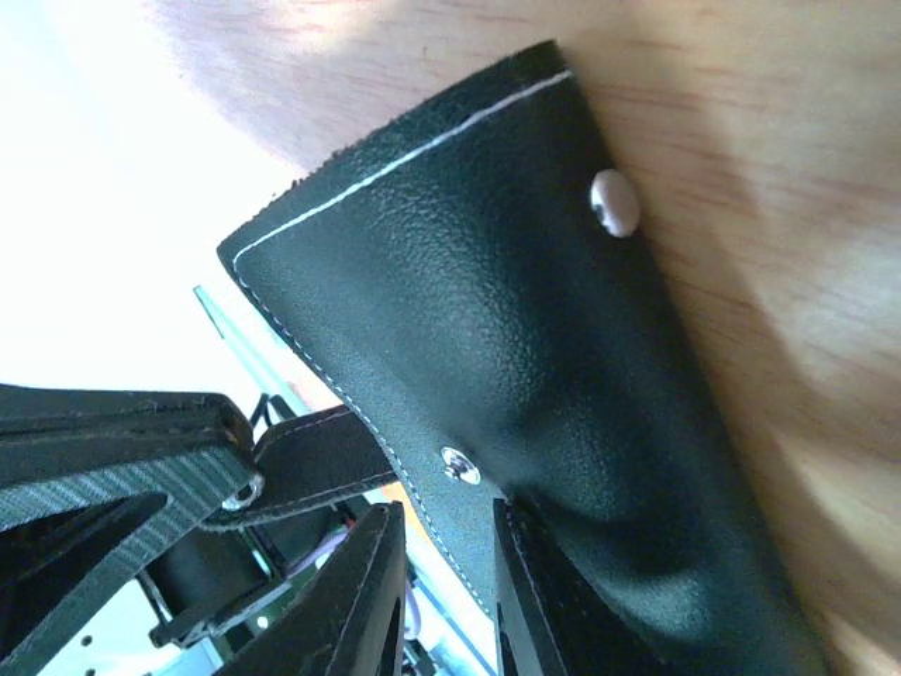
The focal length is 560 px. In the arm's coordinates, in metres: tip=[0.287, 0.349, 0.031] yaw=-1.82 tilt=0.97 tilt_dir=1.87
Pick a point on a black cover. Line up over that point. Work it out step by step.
Black cover: pixel (439, 271)
Where the gripper would land: (481, 504)
Error right in the picture ≈ -0.011 m
Error up in the picture ≈ 0.050 m
Picture right, in the arm's axes = (cos(yaw), sin(yaw)) = (cos(-1.82), sin(-1.82)) = (-0.247, -0.969)
Picture up, in the arm's axes = (-sin(yaw), cos(yaw)) = (0.969, -0.247)
Move = error right × picture right + error up × picture up = -0.011 × (-0.247, -0.969) + 0.050 × (0.969, -0.247) = (0.051, -0.002) m
New position = tip + move = (0.287, 0.349) + (0.051, -0.002) = (0.338, 0.347) m
Distance to move = √(0.051² + (-0.002)²) = 0.051 m
Already lined up (within 0.02 m)? 0.051 ≥ 0.02, so no
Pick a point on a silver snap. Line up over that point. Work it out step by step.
Silver snap: pixel (614, 200)
Where the gripper would land: (481, 504)
Error right in the picture ≈ 0.001 m
Error up in the picture ≈ 0.060 m
Picture right, in the arm's axes = (cos(yaw), sin(yaw)) = (cos(-1.82), sin(-1.82)) = (-0.247, -0.969)
Picture up, in the arm's axes = (-sin(yaw), cos(yaw)) = (0.969, -0.247)
Move = error right × picture right + error up × picture up = 0.001 × (-0.247, -0.969) + 0.060 × (0.969, -0.247) = (0.058, -0.016) m
New position = tip + move = (0.287, 0.349) + (0.058, -0.016) = (0.345, 0.333) m
Distance to move = √(0.058² + (-0.016)²) = 0.060 m
Already lined up (within 0.02 m)? 0.060 ≥ 0.02, so no
